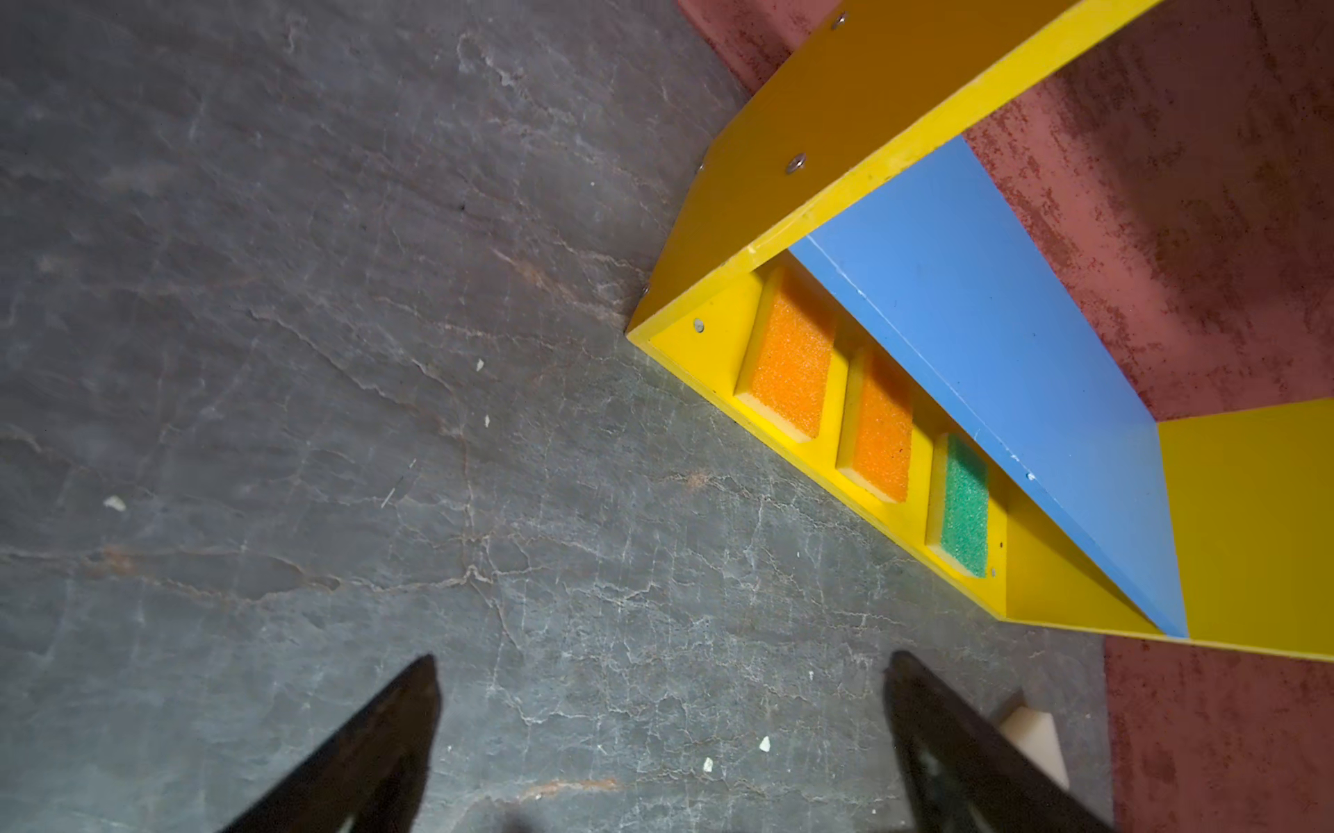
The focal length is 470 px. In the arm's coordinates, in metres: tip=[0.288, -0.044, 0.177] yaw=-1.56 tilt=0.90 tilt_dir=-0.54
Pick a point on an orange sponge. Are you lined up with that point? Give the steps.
Orange sponge: at (785, 368)
Going straight down, the gripper lands at: (464, 607)
Error right in the image ≈ 0.202 m
Error up in the image ≈ 0.146 m
Image right, in the arm's axes = (cos(yaw), sin(yaw)) = (cos(-1.56), sin(-1.56)) = (0.011, -1.000)
Image up, in the arm's axes = (-sin(yaw), cos(yaw)) = (1.000, 0.011)
Move = error right × image right + error up × image up = 0.202 × (0.011, -1.000) + 0.146 × (1.000, 0.011) = (0.148, -0.200) m
Target = tip + move = (0.288, -0.044) + (0.148, -0.200) = (0.436, -0.244) m
Length of the move = √(0.148² + (-0.200)²) = 0.249 m
Lined up (within 0.02 m)? 0.249 ≥ 0.02, so no
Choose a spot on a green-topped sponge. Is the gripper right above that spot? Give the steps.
Green-topped sponge: at (956, 510)
Going straight down, the gripper lands at: (464, 607)
Error right in the image ≈ 0.426 m
Error up in the image ≈ 0.057 m
Image right, in the arm's axes = (cos(yaw), sin(yaw)) = (cos(-1.56), sin(-1.56)) = (0.011, -1.000)
Image up, in the arm's axes = (-sin(yaw), cos(yaw)) = (1.000, 0.011)
Move = error right × image right + error up × image up = 0.426 × (0.011, -1.000) + 0.057 × (1.000, 0.011) = (0.062, -0.425) m
Target = tip + move = (0.288, -0.044) + (0.062, -0.425) = (0.350, -0.469) m
Length of the move = √(0.062² + (-0.425)²) = 0.429 m
Lined up (within 0.02 m)? 0.429 ≥ 0.02, so no
